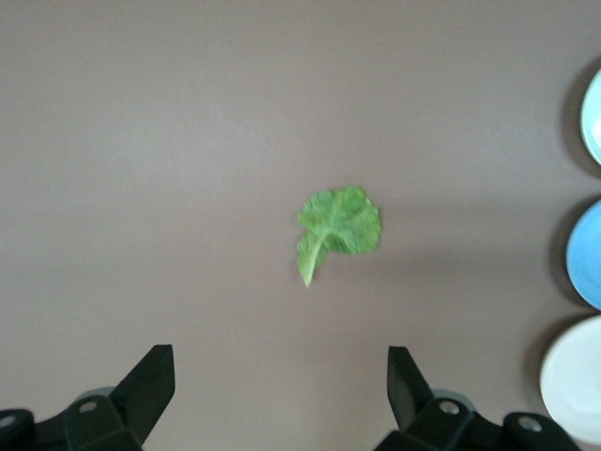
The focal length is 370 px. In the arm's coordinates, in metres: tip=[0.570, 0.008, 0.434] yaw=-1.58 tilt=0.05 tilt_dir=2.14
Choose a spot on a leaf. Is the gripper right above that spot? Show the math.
Leaf: pixel (341, 223)
Spot straight below the gripper: (307, 238)
Gap right in the image ≈ 0.053 m
Gap up in the image ≈ 0.024 m
Image right, in the arm's axes = (cos(yaw), sin(yaw)) = (cos(-1.58), sin(-1.58)) = (-0.009, -1.000)
Image up, in the arm's axes = (-sin(yaw), cos(yaw)) = (1.000, -0.009)
Move = gap right × image right + gap up × image up = 0.053 × (-0.009, -1.000) + 0.024 × (1.000, -0.009) = (0.024, -0.053) m
Goal = tip + move = (0.570, 0.008) + (0.024, -0.053) = (0.594, -0.045) m
Length of the move = √(0.024² + (-0.053)²) = 0.058 m
Lined up (within 0.02 m)? 0.058 ≥ 0.02, so no
